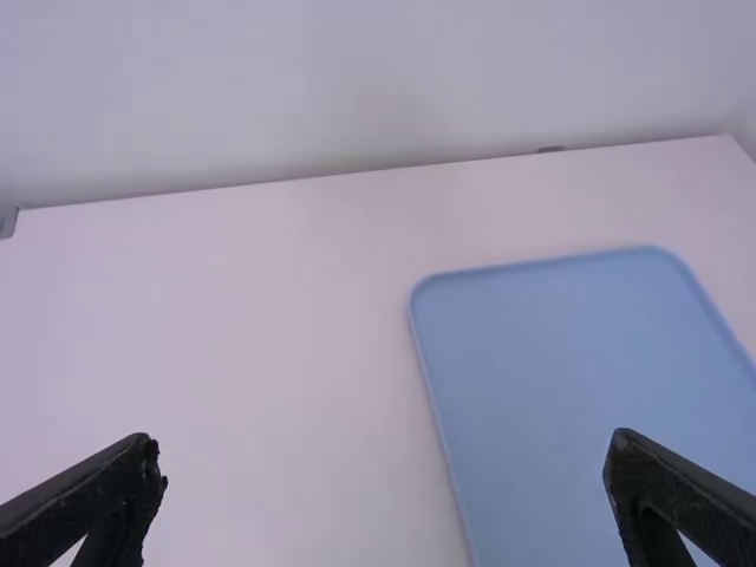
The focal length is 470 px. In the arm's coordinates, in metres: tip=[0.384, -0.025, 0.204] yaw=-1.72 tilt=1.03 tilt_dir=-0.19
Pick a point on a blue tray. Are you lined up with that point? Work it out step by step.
Blue tray: at (547, 354)
Going straight down, the gripper lands at: (357, 545)
Error right in the picture ≈ 0.152 m
Error up in the picture ≈ 0.138 m
Picture right, in the arm's axes = (cos(yaw), sin(yaw)) = (cos(-1.72), sin(-1.72)) = (-0.149, -0.989)
Picture up, in the arm's axes = (-sin(yaw), cos(yaw)) = (0.989, -0.149)
Move = error right * picture right + error up * picture up = 0.152 * (-0.149, -0.989) + 0.138 * (0.989, -0.149) = (0.114, -0.171) m
New position = tip + move = (0.384, -0.025) + (0.114, -0.171) = (0.498, -0.196) m
Length of the move = sqrt(0.114^2 + (-0.171)^2) = 0.206 m
Lined up (within 0.02 m)? 0.206 >= 0.02, so no
